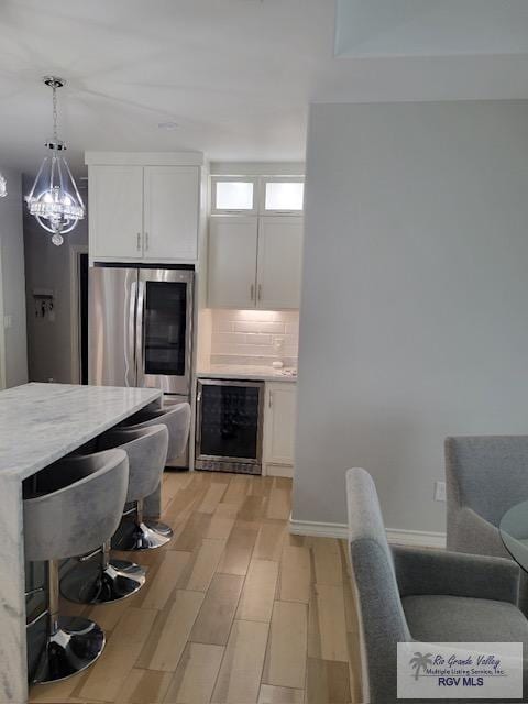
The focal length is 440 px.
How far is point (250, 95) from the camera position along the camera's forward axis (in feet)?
8.47

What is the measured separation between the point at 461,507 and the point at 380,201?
1.75 metres

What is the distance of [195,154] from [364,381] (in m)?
2.32

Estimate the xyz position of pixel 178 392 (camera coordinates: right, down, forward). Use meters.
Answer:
(-0.72, 0.34, 3.77)

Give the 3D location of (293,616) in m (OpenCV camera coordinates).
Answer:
(0.14, 1.25, 2.10)

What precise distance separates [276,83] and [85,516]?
2.32 m

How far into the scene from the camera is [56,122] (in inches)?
121

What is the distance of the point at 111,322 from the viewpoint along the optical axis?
3750mm

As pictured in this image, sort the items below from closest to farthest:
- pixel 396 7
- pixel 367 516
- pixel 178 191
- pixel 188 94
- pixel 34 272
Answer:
pixel 367 516 → pixel 396 7 → pixel 188 94 → pixel 178 191 → pixel 34 272

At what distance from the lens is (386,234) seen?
2668 millimetres

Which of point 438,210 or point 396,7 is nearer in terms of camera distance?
point 396,7

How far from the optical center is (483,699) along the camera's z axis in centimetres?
108

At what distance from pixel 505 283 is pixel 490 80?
1.08m

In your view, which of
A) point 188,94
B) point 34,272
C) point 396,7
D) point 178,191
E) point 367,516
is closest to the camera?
point 367,516

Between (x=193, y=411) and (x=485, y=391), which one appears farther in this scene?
(x=193, y=411)

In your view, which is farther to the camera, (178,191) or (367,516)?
(178,191)

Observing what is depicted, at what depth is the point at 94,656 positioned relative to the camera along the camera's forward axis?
5.94 feet

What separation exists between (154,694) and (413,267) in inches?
95.4

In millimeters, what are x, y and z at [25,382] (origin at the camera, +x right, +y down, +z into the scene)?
(-2496, 317, 4660)

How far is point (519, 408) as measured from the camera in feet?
8.73

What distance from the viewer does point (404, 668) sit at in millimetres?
1093

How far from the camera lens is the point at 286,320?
4309mm

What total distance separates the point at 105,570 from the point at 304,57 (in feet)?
8.98
